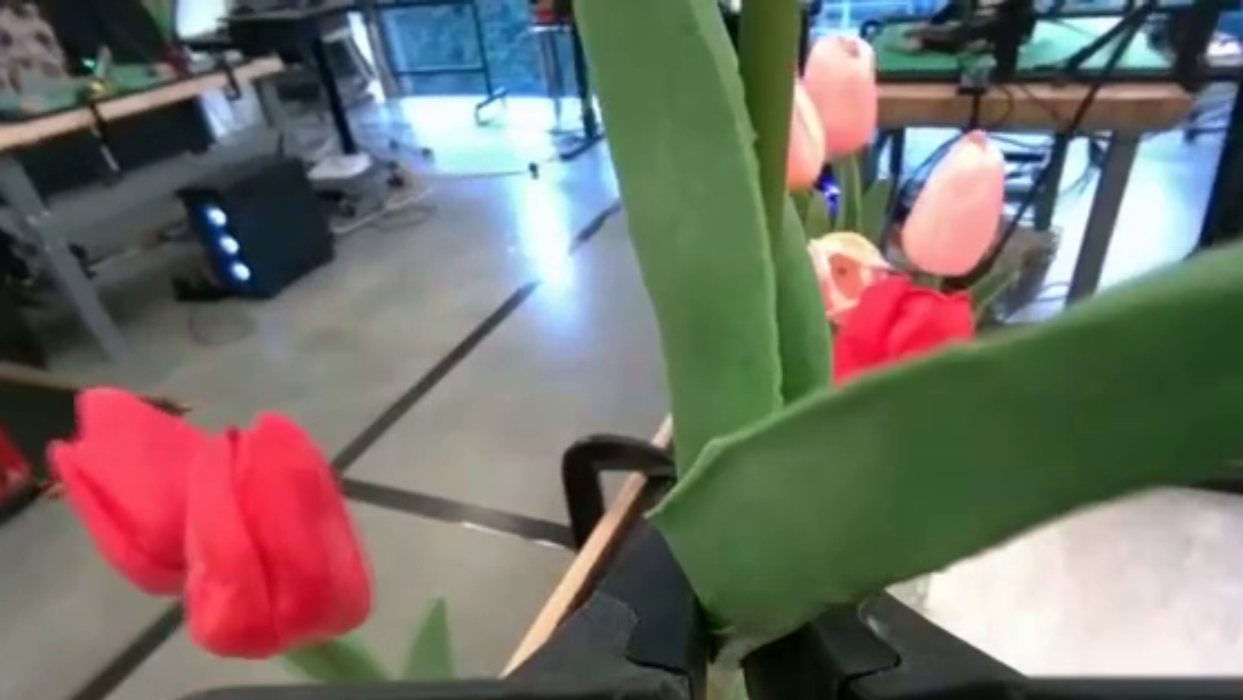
Could you tell me whether the tulip at pixel (951, 226) would fit into a gap 6.5 cm wide?

Yes.

